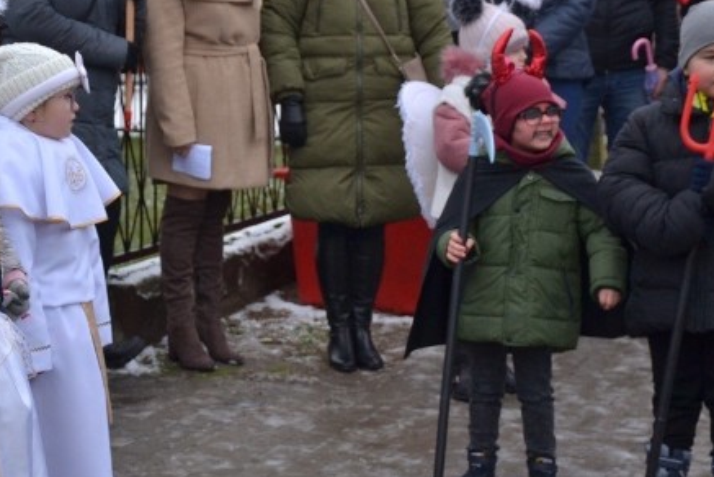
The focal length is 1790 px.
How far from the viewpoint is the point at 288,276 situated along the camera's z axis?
365 inches

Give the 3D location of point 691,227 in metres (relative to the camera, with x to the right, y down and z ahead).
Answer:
(1.00, -0.03, 5.40)

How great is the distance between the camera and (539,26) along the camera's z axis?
7.71m

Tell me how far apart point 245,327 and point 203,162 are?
1.27 meters

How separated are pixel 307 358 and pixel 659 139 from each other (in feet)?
8.78

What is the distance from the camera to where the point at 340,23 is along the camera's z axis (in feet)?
25.0

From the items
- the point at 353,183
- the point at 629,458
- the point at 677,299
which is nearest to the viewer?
the point at 677,299

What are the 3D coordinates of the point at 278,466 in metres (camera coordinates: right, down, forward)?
(-0.27, 0.80, 6.26)

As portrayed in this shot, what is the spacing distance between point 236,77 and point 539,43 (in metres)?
1.54

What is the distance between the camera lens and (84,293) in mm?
5197

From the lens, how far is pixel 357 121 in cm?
766

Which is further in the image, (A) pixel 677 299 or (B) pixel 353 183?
(B) pixel 353 183

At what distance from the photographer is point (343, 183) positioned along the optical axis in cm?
766

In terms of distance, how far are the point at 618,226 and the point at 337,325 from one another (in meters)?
2.38

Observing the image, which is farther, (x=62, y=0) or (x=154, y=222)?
(x=154, y=222)

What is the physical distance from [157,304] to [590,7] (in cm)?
230

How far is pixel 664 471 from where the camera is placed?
5.80 metres

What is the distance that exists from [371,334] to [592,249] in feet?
8.61

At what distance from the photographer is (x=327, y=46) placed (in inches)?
301

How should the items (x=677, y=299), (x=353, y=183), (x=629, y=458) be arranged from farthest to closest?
(x=353, y=183) > (x=629, y=458) > (x=677, y=299)

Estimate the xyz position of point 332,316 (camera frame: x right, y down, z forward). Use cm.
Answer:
(-11, 34, 779)

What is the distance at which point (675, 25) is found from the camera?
27.8 feet
